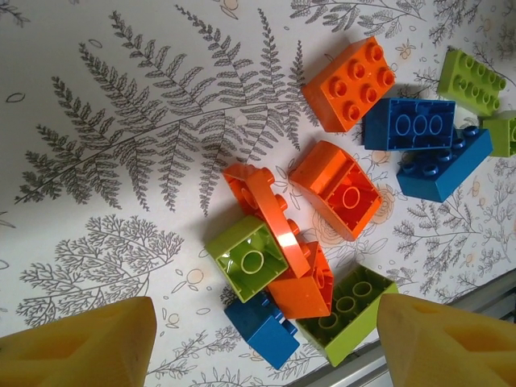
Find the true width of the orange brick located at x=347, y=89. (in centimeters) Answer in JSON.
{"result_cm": 3.4}
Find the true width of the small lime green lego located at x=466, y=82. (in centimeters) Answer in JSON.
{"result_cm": 3.5}
